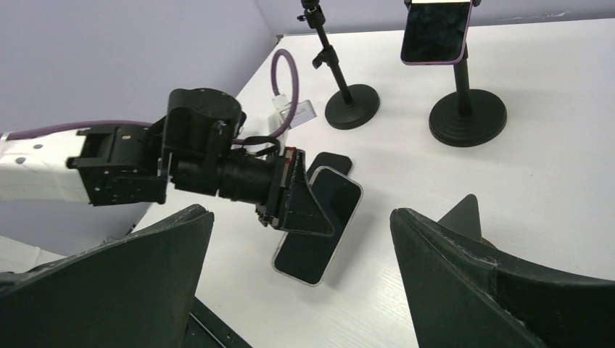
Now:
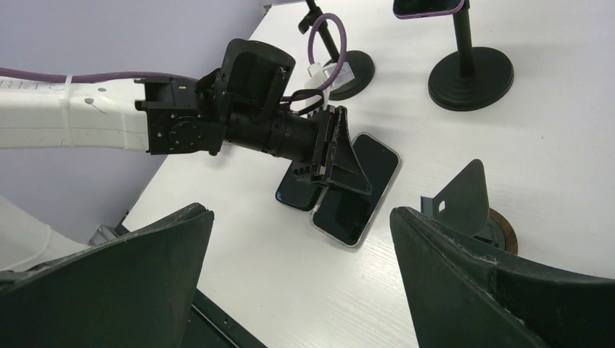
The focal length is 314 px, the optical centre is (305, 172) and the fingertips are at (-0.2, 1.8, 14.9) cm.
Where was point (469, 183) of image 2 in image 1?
[464, 214]
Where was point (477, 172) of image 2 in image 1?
[472, 206]
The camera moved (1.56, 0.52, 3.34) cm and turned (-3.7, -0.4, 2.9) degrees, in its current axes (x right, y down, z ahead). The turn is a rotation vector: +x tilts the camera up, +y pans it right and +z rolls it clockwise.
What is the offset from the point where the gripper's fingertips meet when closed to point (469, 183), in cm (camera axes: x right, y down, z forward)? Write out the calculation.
Match in image 1: (464, 214)
Lens distortion: small
Without the rotation = (464, 214) rotated by (3.7, 0.4, -2.9) degrees = (467, 186)
Disparity in y = 186 − 183 = 3 px, too small to triangulate
Depth by eye ≈ 27.2 cm
Right of the camera ≈ 14.4 cm
Down from the camera ≈ 0.9 cm
From the fingertips = (right, down, depth) − fingertips = (14.4, 0.9, 27.2) − (-0.2, 1.8, 14.9) = (14.6, -0.9, 12.3) cm
Between the fingers? no
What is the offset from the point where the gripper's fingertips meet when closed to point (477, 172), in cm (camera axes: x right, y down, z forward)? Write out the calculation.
Match in image 1: (472, 206)
Lens distortion: small
Without the rotation = (472, 206) rotated by (3.7, 0.4, -2.9) degrees = (475, 177)
Disparity in y = 177 − 172 = 5 px, too small to triangulate
Depth by eye ≈ 26.1 cm
Right of the camera ≈ 14.5 cm
Down from the camera ≈ 0.0 cm
From the fingertips = (right, down, depth) − fingertips = (14.5, 0.0, 26.1) − (-0.2, 1.8, 14.9) = (14.7, -1.8, 11.2) cm
Between the fingers? no
